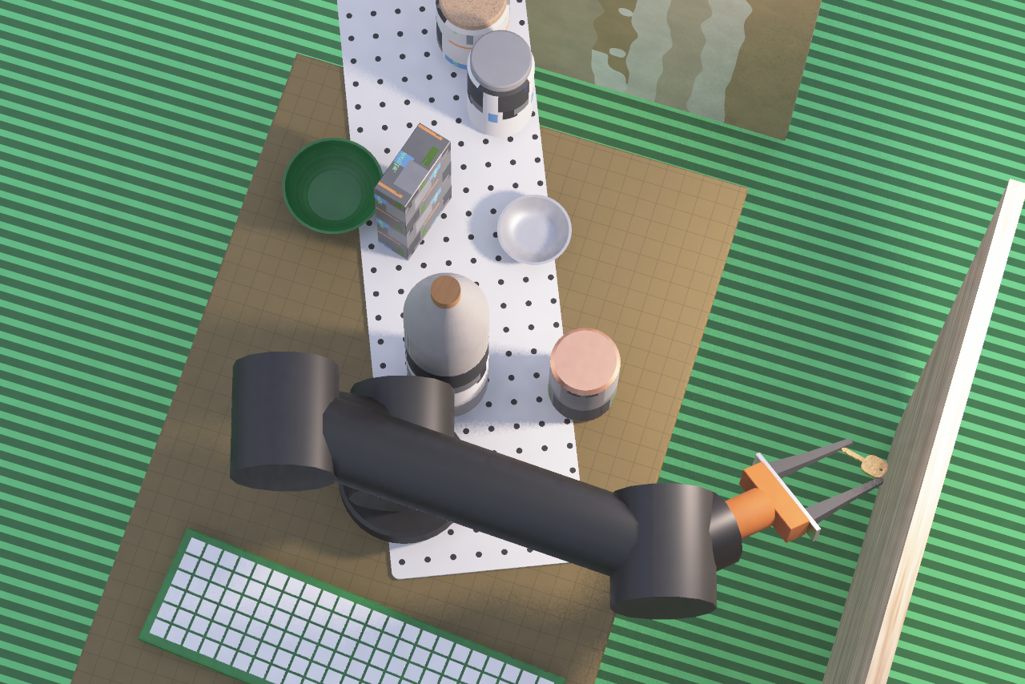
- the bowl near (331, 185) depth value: 3.66 meters.
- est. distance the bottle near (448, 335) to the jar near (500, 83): 0.34 meters.
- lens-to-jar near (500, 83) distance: 3.55 meters.
